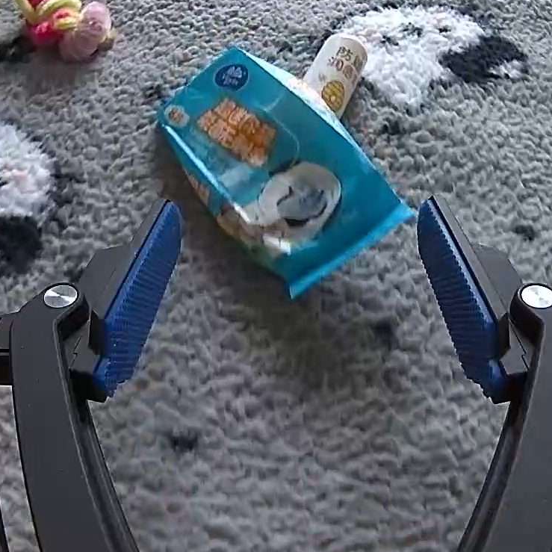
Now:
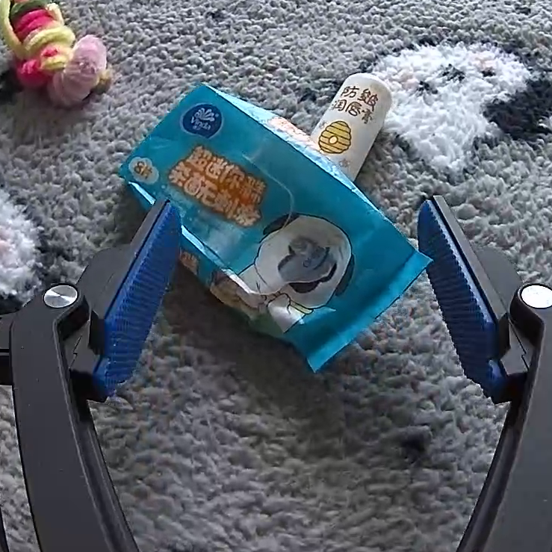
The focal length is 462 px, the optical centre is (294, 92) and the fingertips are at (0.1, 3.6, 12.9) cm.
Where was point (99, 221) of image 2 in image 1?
[107, 150]
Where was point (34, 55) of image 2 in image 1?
[47, 18]
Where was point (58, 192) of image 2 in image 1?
[70, 129]
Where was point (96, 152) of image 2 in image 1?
[104, 95]
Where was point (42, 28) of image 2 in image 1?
out of view
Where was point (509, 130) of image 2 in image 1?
[462, 75]
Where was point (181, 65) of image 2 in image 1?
[176, 26]
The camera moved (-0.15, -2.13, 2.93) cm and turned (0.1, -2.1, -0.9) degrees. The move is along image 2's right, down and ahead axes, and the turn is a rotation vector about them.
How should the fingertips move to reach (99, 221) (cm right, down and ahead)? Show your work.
Match in image 1: (107, 150)
Lens distortion: too large to triangulate
Depth by eye ≈ 13.9 cm
Right of the camera ≈ -6.5 cm
Down from the camera ≈ 4.3 cm
From the fingertips = (right, down, depth) - fingertips = (-6.5, 4.3, 13.9) - (0.1, 3.6, 12.9) = (-6.6, 0.7, 1.0) cm
If I closed now, would that point be between the fingertips? no
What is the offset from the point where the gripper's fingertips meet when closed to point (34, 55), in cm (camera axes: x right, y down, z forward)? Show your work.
Match in image 1: (47, 18)
Lens distortion: too large to triangulate
Depth by eye ≈ 17.4 cm
Right of the camera ≈ -11.1 cm
Down from the camera ≈ -1.6 cm
From the fingertips = (right, down, depth) - fingertips = (-11.1, -1.6, 17.4) - (0.1, 3.6, 12.9) = (-11.2, -5.2, 4.5) cm
If I closed now, would that point be between the fingertips? no
